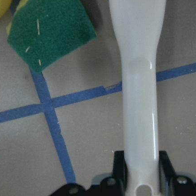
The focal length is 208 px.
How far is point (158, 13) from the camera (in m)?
0.136
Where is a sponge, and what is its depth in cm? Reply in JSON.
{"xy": [47, 25], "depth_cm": 16.3}
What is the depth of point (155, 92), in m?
0.140
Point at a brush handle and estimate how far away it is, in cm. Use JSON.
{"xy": [136, 70], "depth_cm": 13.5}
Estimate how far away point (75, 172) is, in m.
0.219
